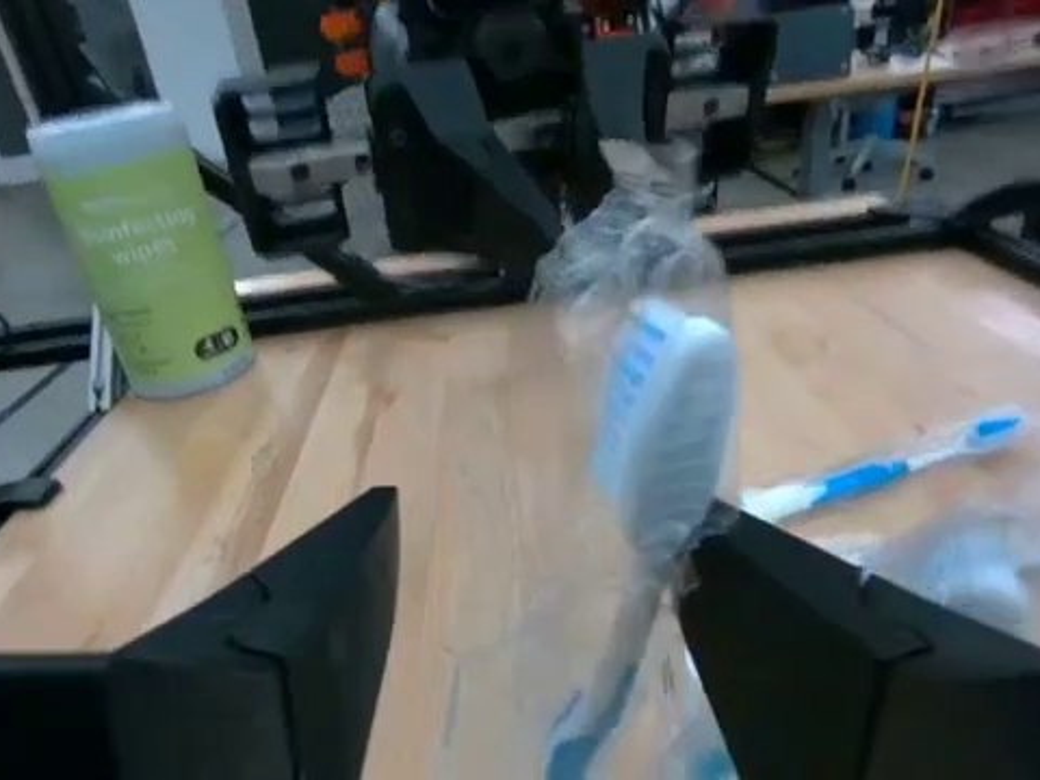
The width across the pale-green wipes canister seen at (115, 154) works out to 100 millimeters.
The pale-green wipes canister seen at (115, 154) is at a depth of 472 millimeters.
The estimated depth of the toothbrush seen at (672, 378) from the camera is 84 millimeters.
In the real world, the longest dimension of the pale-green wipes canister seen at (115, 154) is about 209 millimeters.
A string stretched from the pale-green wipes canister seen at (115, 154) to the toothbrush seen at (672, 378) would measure 495 millimeters.
